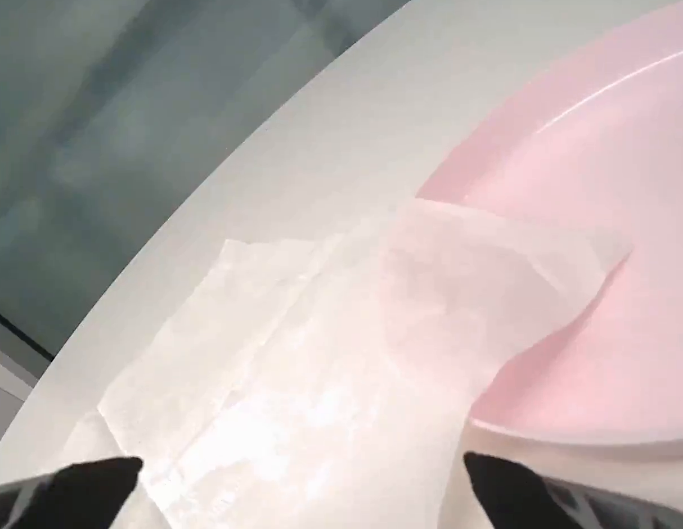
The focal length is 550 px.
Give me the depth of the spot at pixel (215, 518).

19.1 cm

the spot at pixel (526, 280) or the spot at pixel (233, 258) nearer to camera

the spot at pixel (526, 280)

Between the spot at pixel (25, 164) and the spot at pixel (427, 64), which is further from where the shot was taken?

the spot at pixel (25, 164)

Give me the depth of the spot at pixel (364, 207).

31.6 cm

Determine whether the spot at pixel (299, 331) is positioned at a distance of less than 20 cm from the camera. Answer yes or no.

no

